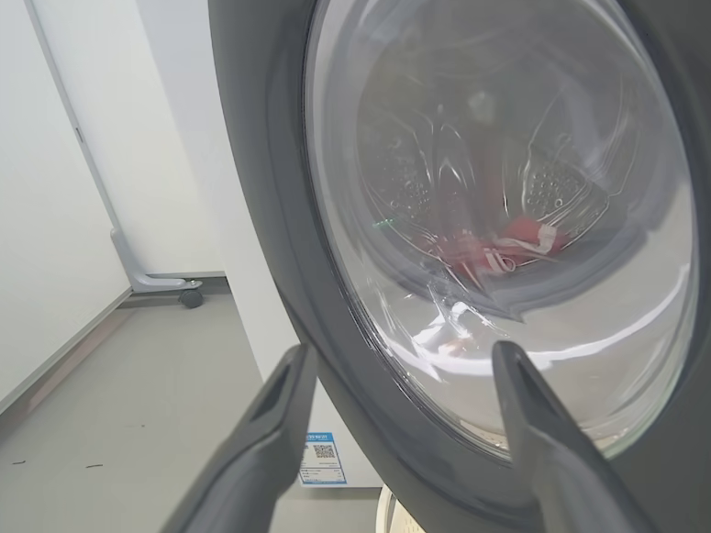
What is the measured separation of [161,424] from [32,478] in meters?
0.165

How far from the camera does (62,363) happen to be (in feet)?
2.614

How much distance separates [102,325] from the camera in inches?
35.60

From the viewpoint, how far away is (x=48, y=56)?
0.878 meters

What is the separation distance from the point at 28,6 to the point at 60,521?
2.772ft

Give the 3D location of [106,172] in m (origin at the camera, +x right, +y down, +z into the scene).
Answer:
(-0.509, -0.191, 0.981)

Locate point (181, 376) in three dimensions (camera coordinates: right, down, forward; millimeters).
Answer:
(-293, 188, 770)

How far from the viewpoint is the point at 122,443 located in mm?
643

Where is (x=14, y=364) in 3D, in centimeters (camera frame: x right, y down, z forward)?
(-59.7, 17.3, 80.9)

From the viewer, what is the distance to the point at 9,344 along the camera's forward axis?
32.78 inches

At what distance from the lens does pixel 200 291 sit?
100.5cm

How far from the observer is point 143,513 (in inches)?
21.47

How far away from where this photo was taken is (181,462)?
0.613m

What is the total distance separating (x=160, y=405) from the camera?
2.333ft
